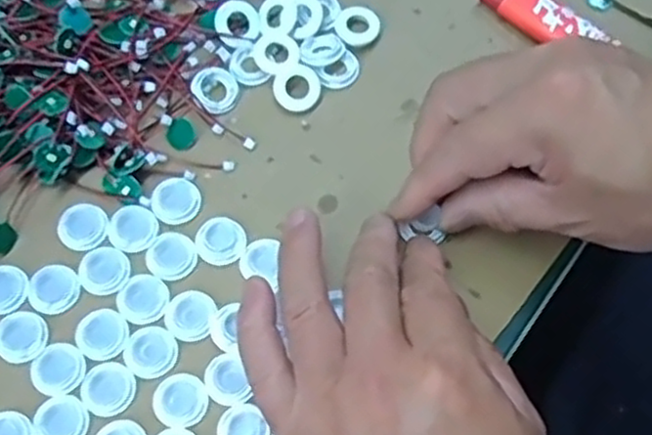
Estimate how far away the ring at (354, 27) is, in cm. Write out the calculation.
Opposite edges: (333, 27), (381, 27)
Actual span ≈ 2.5 cm
Apparent span = 381 - 333 = 48 px
Focal length ≈ 730 px
Depth = focal length * actual span / apparent span = 730 * 2.5 / 48 = 38.0 cm
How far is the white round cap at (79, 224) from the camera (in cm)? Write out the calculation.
Opposite edges: (56, 227), (107, 227)
Actual span ≈ 2.3 cm
Apparent span = 107 - 56 = 51 px
Depth = focal length * actual span / apparent span = 730 * 2.3 / 51 = 32.9 cm
